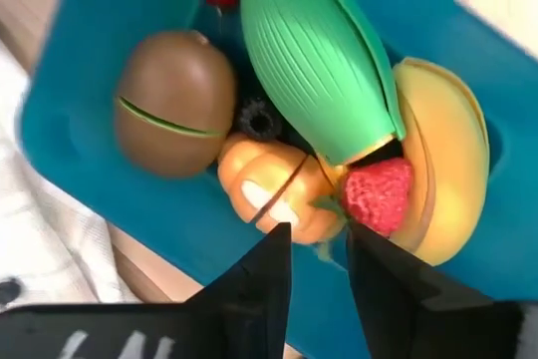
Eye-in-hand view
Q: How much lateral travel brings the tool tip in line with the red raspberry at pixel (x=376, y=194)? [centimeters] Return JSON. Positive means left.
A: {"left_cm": -2.4}
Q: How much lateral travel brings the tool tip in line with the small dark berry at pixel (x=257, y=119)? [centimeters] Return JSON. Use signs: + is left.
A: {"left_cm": 2.7}
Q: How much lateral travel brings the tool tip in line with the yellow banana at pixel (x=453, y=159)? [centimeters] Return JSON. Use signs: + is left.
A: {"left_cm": -5.5}
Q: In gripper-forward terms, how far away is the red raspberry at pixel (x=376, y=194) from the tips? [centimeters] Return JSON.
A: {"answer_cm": 2.7}
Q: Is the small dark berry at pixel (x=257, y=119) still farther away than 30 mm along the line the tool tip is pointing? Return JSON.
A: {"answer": true}
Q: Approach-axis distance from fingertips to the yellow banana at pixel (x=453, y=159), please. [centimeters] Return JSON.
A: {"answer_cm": 3.0}
